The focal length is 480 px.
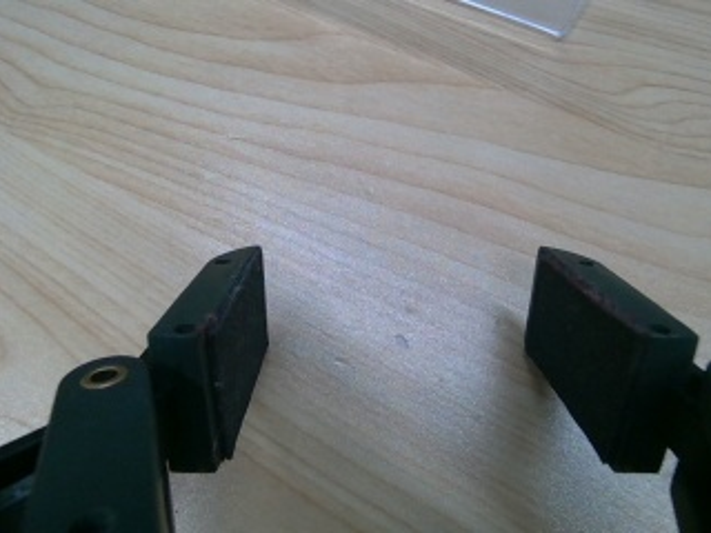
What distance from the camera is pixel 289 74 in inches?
5.92

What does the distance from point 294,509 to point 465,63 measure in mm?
135

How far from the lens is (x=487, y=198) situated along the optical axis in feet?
0.420

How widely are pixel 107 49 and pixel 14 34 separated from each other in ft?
0.113

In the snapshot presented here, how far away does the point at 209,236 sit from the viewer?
0.124 meters

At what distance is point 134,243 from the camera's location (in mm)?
123

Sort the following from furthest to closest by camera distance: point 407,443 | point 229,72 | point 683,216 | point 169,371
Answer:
1. point 229,72
2. point 683,216
3. point 407,443
4. point 169,371

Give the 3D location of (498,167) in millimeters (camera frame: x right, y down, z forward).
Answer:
(40, -27, 133)

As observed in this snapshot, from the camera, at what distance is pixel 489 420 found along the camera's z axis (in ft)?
0.332

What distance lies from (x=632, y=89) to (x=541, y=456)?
116 mm

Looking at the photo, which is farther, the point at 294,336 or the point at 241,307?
the point at 294,336

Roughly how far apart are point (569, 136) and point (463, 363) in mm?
77

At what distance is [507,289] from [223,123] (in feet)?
0.304

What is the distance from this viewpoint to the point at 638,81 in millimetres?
149

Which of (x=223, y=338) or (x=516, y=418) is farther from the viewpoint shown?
(x=516, y=418)

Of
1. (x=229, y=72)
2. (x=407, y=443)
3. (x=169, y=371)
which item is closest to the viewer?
(x=169, y=371)

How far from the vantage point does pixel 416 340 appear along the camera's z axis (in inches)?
4.31

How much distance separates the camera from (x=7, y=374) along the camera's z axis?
0.107m

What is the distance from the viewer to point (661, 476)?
3.67 inches

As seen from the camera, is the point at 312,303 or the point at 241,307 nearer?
the point at 241,307

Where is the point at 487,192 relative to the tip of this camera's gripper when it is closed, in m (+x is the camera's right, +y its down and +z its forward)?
(0.026, -0.026, 0.017)

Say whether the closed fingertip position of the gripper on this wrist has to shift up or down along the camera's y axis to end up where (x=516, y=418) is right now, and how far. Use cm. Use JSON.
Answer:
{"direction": "down", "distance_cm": 2.6}

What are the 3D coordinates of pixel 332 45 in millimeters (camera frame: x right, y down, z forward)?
(-8, -72, 156)

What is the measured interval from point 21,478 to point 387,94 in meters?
0.127

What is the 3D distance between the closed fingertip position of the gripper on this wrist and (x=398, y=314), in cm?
0.5

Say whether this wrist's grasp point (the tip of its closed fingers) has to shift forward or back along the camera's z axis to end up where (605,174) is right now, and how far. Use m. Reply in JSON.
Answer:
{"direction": "forward", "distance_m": 0.020}

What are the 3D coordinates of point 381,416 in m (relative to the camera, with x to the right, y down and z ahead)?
(0.005, 0.032, 0.102)
